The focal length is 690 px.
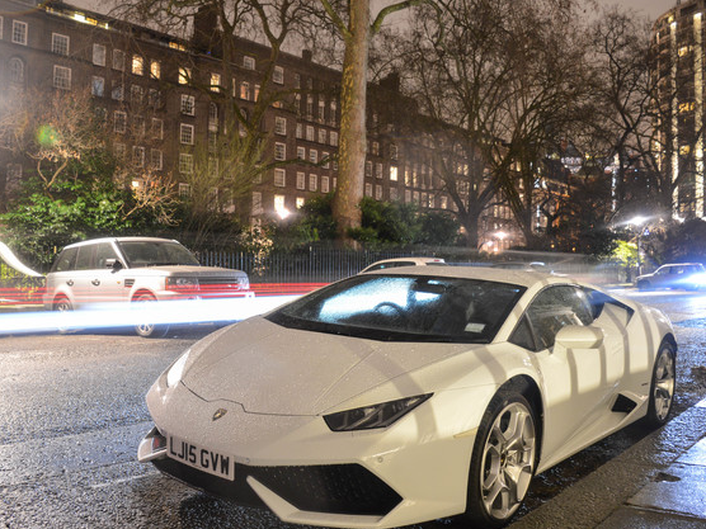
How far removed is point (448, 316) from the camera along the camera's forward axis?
14.0ft

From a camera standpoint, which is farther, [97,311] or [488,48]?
[488,48]

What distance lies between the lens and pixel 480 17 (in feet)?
87.7

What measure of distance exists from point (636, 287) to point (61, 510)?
40.5 metres

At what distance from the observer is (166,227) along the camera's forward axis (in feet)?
64.6

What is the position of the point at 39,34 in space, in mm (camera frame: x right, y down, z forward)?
(-25106, -18434, 54496)

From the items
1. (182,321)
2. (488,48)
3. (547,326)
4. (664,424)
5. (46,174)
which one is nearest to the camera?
(547,326)

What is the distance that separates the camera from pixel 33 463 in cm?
432

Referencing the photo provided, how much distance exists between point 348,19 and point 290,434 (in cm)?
2423

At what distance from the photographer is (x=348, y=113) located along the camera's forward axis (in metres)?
22.5

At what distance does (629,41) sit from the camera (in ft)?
136

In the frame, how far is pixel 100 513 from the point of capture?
11.3 ft

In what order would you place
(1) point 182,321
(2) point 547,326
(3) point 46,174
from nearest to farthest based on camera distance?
(2) point 547,326 → (1) point 182,321 → (3) point 46,174

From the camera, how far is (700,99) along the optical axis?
52470 millimetres

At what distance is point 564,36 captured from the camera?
2858 centimetres

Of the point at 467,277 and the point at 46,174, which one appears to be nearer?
the point at 467,277

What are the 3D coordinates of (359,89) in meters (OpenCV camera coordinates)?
(0.23, -5.75, 22.53)

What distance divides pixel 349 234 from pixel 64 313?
12285 millimetres

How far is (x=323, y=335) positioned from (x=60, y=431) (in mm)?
2542

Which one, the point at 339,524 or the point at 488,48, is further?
the point at 488,48

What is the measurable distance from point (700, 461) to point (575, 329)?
4.98 feet

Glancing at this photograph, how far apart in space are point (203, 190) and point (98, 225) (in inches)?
123

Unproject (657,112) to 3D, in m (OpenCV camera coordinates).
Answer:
(20.69, -10.37, 47.19)
